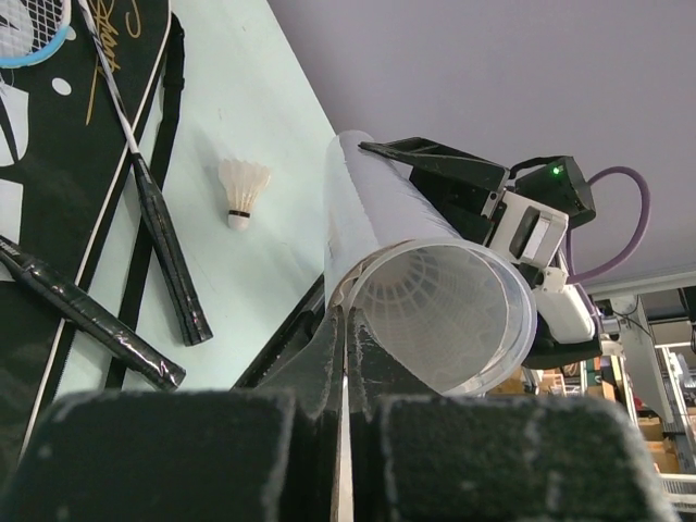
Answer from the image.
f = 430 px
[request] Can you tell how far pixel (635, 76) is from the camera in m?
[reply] ~0.65 meters
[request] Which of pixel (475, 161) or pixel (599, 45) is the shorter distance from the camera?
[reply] pixel (475, 161)
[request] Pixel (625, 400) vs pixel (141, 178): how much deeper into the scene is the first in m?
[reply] ~3.59 meters
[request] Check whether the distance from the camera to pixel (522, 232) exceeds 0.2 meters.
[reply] yes
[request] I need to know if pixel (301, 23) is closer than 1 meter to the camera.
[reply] yes
